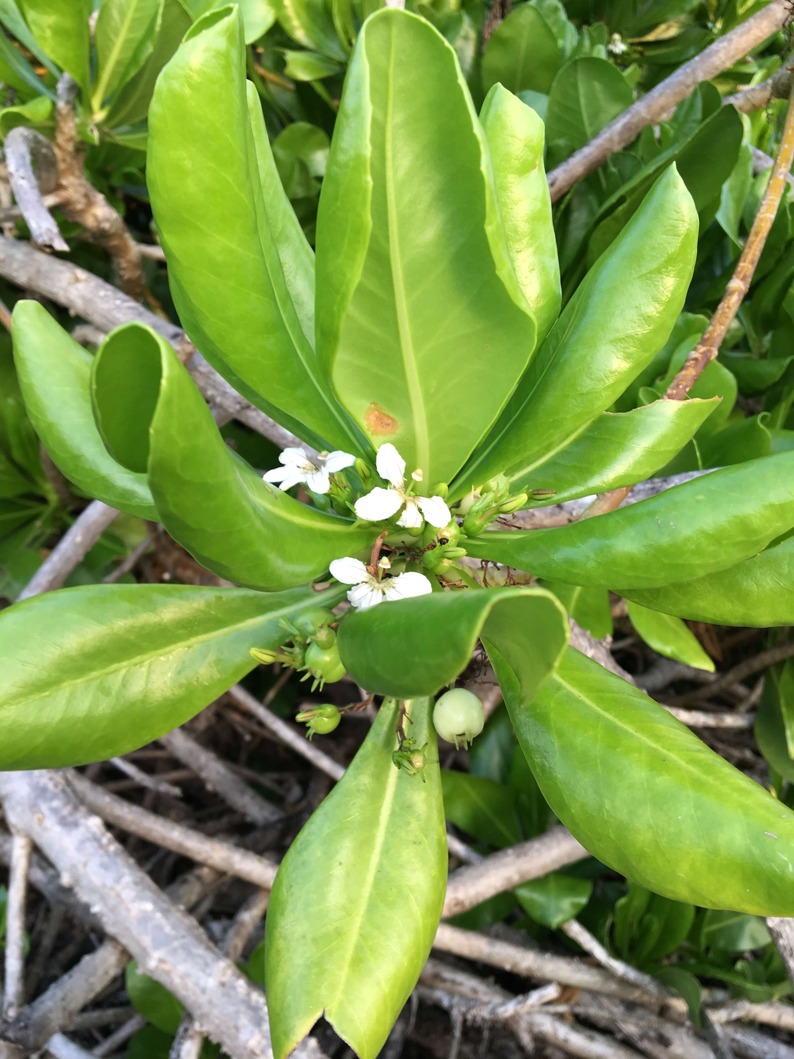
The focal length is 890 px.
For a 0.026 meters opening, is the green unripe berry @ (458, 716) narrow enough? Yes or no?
Yes.
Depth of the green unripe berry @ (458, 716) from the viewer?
Approximately 0.213 meters.
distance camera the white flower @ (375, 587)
Approximately 0.202 meters.
